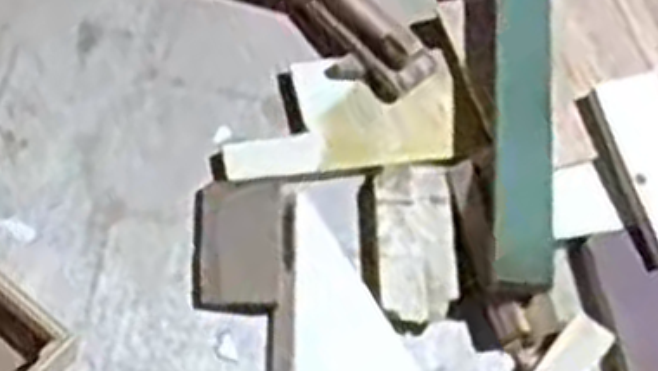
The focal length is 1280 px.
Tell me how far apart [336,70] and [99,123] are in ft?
0.531

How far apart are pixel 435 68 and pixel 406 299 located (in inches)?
6.49

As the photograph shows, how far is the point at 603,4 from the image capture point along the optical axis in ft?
3.009

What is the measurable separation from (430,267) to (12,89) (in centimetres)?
29.4

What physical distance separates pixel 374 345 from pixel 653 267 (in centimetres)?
18.9

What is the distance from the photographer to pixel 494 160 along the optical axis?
83.5 centimetres

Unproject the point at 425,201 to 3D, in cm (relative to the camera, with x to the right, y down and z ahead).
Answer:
(6.1, 1.1, 83.5)

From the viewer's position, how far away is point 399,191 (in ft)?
2.743

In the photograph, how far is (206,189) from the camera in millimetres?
823

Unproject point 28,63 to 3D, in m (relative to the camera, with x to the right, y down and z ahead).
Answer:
(-0.199, -0.081, 0.836)

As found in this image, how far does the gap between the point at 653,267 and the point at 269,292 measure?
0.812 ft

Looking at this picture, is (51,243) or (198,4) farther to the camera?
(198,4)

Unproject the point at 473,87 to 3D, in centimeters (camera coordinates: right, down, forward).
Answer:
(9.6, -6.5, 87.4)

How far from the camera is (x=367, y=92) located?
0.856m

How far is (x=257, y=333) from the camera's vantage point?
2.579 ft

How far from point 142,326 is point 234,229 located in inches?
3.42

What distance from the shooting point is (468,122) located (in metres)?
0.858

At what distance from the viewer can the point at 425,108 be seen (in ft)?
2.822

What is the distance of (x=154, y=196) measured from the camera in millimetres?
815
